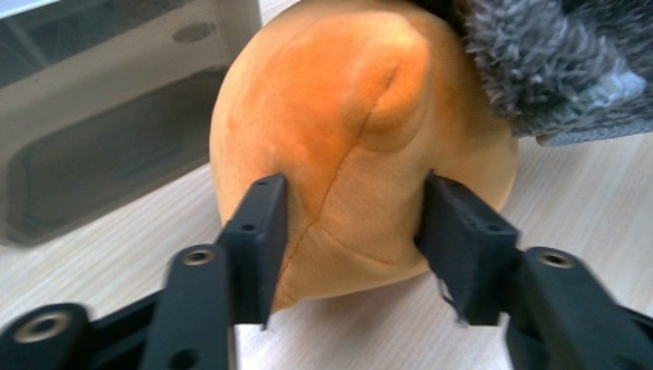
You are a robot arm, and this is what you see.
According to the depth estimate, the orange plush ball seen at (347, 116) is 86 mm from the camera.
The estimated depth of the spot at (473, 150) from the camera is 108 mm.
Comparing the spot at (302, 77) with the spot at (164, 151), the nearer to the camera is the spot at (302, 77).
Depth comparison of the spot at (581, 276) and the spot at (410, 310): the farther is the spot at (410, 310).
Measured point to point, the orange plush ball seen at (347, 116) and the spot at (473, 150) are 48 mm apart.
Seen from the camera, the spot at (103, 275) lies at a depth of 187 mm.
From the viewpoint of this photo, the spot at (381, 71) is 82 mm away.
